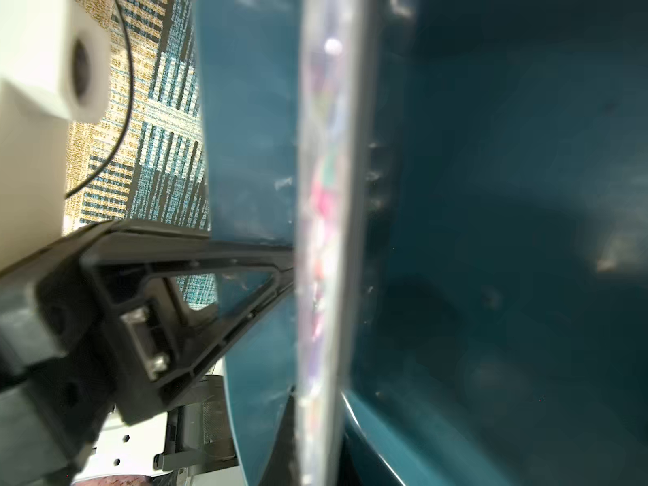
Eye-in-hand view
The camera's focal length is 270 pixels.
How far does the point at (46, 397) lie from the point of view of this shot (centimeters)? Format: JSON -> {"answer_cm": 6.8}
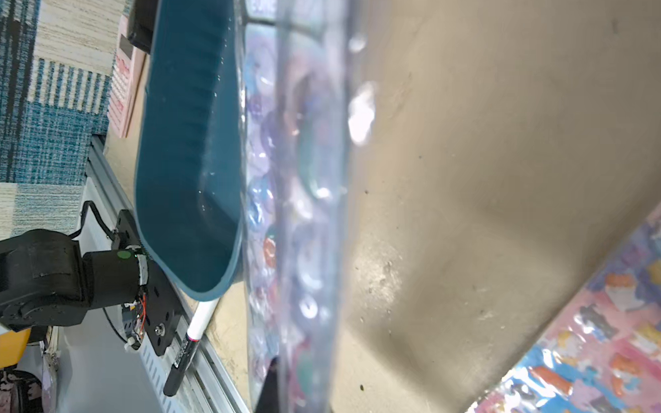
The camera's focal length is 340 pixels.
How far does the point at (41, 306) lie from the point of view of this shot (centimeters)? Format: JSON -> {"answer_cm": 29.6}
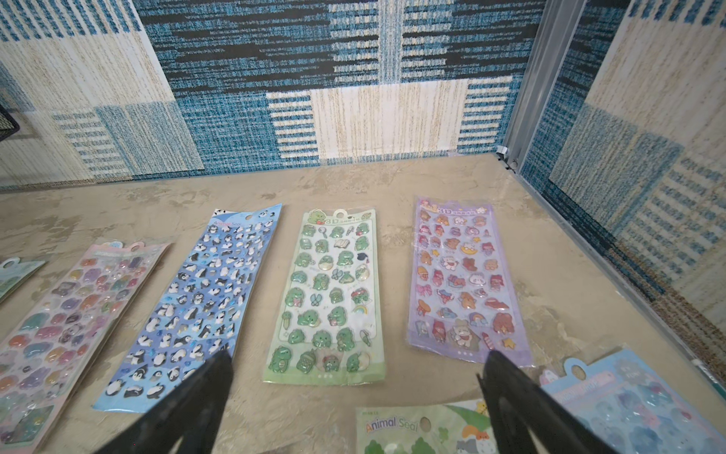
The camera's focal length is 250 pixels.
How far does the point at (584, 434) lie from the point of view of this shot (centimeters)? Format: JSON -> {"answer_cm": 6.2}
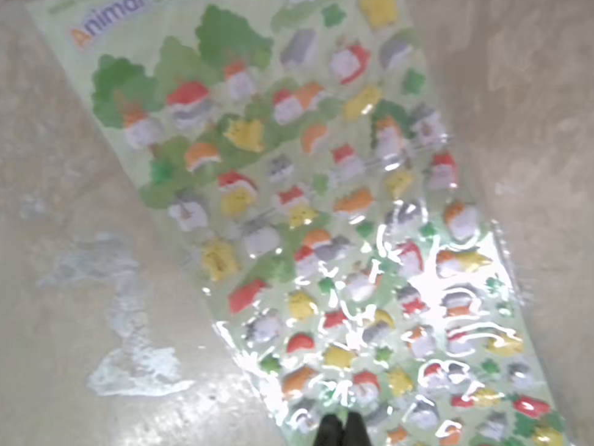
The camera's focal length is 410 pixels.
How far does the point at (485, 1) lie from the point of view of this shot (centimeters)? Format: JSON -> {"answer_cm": 12.5}
